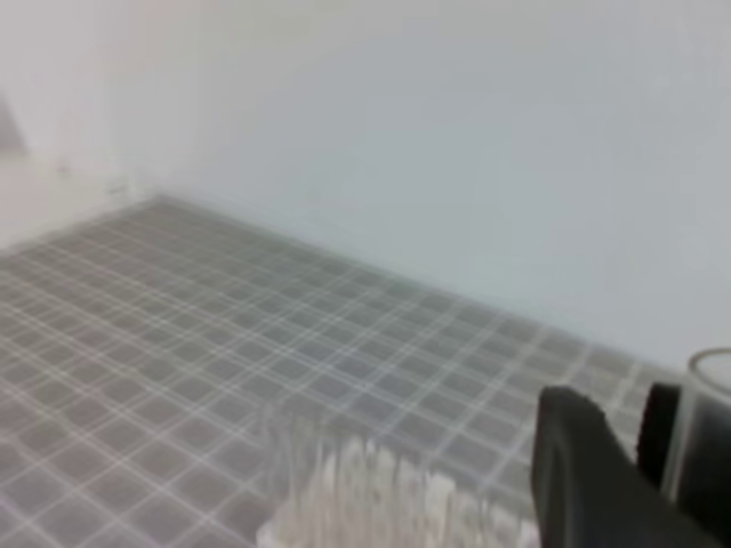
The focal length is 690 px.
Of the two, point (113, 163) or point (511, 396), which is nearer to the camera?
point (511, 396)

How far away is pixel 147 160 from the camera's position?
1.00 metres

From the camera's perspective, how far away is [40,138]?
1120 mm

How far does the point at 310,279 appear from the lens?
811mm

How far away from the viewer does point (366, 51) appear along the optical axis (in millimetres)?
731

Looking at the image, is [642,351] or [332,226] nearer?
[642,351]

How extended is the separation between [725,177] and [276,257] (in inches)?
19.43

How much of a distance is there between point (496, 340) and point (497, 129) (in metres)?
0.21

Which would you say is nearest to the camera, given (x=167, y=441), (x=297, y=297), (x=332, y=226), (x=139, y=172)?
(x=167, y=441)

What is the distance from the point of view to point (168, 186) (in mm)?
994

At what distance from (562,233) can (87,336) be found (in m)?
0.48

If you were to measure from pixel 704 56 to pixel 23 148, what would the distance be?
101.9 centimetres

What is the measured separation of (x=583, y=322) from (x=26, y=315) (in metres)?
0.57

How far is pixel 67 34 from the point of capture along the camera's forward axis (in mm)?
984

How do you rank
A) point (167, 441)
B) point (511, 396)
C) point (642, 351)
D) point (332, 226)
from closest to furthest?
point (167, 441), point (511, 396), point (642, 351), point (332, 226)

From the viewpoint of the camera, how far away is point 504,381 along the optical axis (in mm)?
641

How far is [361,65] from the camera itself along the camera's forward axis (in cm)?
74.0

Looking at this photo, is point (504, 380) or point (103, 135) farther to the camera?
point (103, 135)

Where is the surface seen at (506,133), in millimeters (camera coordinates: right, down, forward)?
(150, -157, 681)

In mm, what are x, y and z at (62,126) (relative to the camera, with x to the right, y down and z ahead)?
(-447, -258, 1076)

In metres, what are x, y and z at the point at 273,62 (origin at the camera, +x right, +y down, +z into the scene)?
(-0.092, -0.266, 0.803)

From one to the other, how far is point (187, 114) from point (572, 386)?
0.59 meters

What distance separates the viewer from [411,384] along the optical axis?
63.3 centimetres
